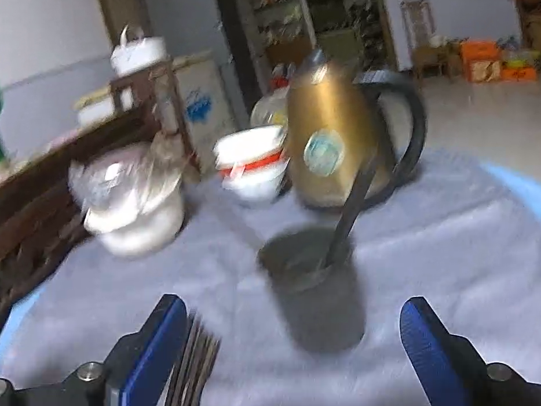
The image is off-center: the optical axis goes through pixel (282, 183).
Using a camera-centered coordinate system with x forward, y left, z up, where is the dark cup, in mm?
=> [266, -25, -77]
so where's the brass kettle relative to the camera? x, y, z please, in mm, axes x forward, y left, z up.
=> [459, -63, 106]
